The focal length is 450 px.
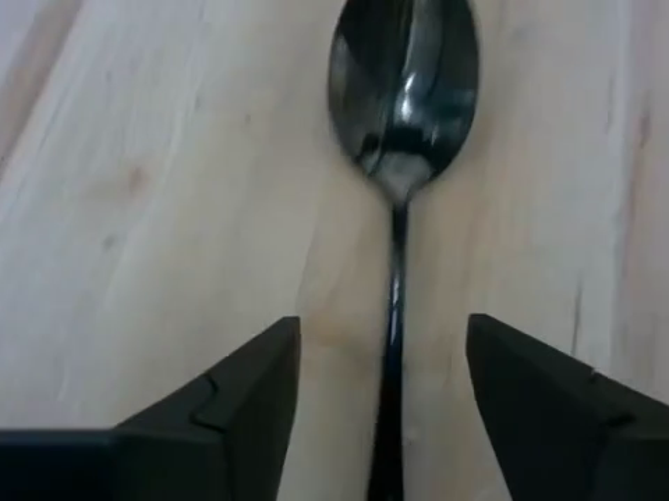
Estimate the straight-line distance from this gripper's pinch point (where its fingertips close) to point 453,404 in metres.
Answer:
0.029

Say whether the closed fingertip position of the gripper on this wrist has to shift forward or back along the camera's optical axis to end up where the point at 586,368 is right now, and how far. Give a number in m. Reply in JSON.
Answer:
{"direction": "back", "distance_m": 0.034}

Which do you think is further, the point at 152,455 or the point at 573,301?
the point at 573,301

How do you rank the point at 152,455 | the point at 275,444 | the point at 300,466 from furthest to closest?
the point at 300,466
the point at 275,444
the point at 152,455

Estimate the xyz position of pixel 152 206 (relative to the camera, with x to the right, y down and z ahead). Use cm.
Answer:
(-5.0, -1.2, 12.5)

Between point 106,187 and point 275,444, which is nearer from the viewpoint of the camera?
point 275,444

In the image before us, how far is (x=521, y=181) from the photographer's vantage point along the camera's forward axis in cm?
13.5

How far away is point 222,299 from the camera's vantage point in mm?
120

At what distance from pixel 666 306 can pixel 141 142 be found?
6.25 inches

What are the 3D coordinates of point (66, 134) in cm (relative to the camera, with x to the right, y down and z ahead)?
(-7.6, -3.3, 12.9)

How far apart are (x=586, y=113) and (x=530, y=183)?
3.3 cm

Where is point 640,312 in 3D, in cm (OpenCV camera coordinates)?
(8.8, 1.8, 12.6)

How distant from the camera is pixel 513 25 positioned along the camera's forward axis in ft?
0.490

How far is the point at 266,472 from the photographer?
7.7 centimetres

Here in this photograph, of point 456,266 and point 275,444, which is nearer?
point 275,444

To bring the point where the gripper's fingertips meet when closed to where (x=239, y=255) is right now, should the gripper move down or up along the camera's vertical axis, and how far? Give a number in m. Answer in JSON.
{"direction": "up", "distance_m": 0.019}

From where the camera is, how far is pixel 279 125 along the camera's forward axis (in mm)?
134

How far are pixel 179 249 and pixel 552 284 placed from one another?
4.13 inches

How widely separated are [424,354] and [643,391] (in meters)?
0.062

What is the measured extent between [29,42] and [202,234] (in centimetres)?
8.1

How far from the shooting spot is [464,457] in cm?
11.4

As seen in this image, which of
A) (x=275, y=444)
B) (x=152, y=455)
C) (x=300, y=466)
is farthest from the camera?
(x=300, y=466)

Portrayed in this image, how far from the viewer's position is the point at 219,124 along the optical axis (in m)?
0.133

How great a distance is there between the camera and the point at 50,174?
126 mm

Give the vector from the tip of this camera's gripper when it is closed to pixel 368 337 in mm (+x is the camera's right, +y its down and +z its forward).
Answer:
(-3, 3, 11)

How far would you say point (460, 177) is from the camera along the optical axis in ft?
0.438
